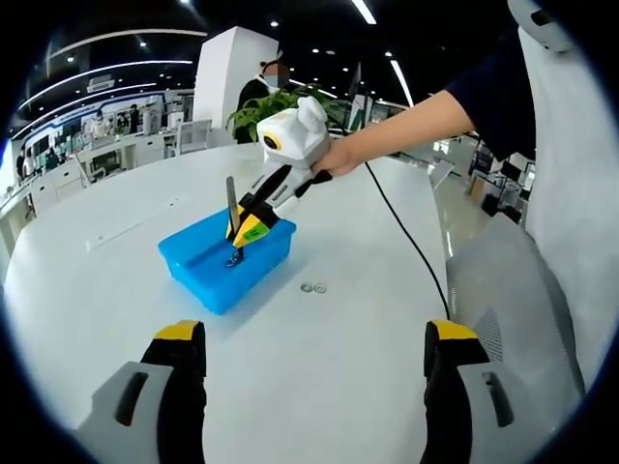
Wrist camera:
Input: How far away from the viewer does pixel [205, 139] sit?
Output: Approximately 215.9 centimetres.
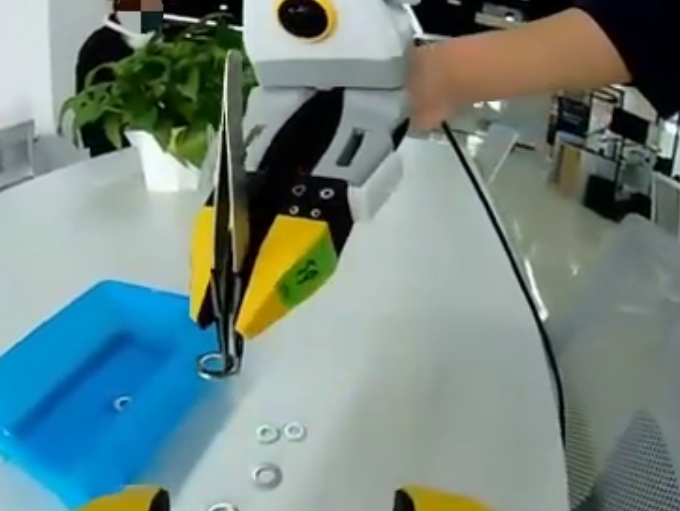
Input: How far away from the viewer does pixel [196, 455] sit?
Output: Approximately 20.6 centimetres.
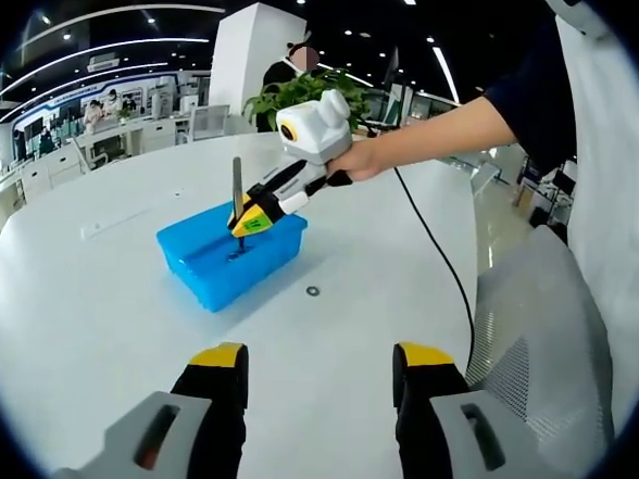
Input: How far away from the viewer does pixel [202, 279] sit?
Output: Approximately 18.7 centimetres.
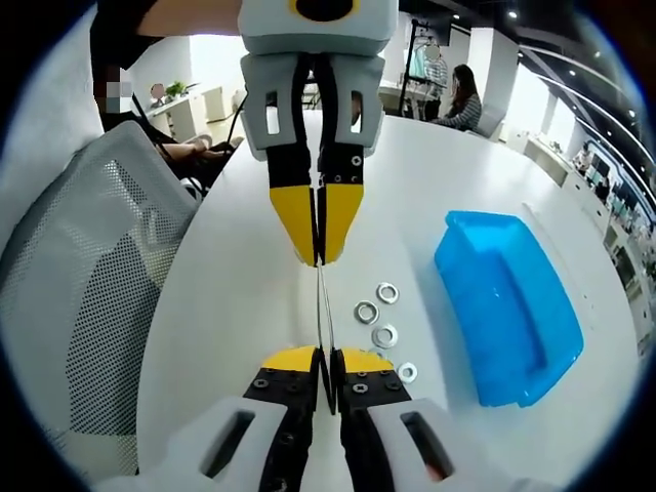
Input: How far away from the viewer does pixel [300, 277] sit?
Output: Approximately 17.9 centimetres.
